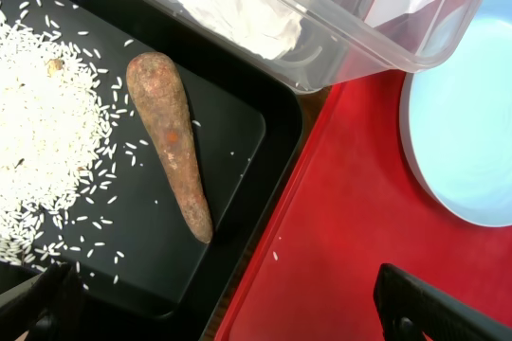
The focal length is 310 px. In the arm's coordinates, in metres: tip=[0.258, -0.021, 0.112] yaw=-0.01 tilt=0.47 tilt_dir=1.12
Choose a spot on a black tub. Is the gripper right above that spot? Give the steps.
Black tub: pixel (173, 270)
Going straight down, the gripper lands at: (190, 218)
Offset right in the picture ≈ -0.011 m
Offset up in the picture ≈ -0.039 m
Picture right, in the arm's axes = (cos(yaw), sin(yaw)) = (cos(-0.01), sin(-0.01)) = (1.000, -0.010)
Picture up, in the arm's axes = (-sin(yaw), cos(yaw)) = (0.010, 1.000)
Move = offset right * picture right + offset up * picture up = -0.011 * (1.000, -0.010) + (-0.039) * (0.010, 1.000) = (-0.011, -0.039) m
New position = tip + move = (0.258, -0.021) + (-0.011, -0.039) = (0.247, -0.060) m
Distance to move = sqrt((-0.011)^2 + (-0.039)^2) = 0.041 m
Lined up (within 0.02 m)? 0.041 >= 0.02, so no
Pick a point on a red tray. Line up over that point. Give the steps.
Red tray: pixel (358, 219)
Going straight down, the gripper lands at: (190, 218)
Offset right in the picture ≈ 0.135 m
Offset up in the picture ≈ -0.009 m
Picture right, in the arm's axes = (cos(yaw), sin(yaw)) = (cos(-0.01), sin(-0.01)) = (1.000, -0.010)
Picture up, in the arm's axes = (-sin(yaw), cos(yaw)) = (0.010, 1.000)
Move = offset right * picture right + offset up * picture up = 0.135 * (1.000, -0.010) + (-0.009) * (0.010, 1.000) = (0.135, -0.010) m
New position = tip + move = (0.258, -0.021) + (0.135, -0.010) = (0.393, -0.031) m
Distance to move = sqrt(0.135^2 + (-0.010)^2) = 0.135 m
Lined up already (within 0.02 m)? 0.135 >= 0.02, so no
